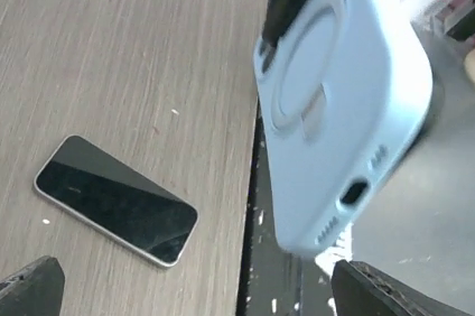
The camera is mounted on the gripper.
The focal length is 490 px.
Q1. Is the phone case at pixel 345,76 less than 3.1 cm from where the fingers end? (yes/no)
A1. No.

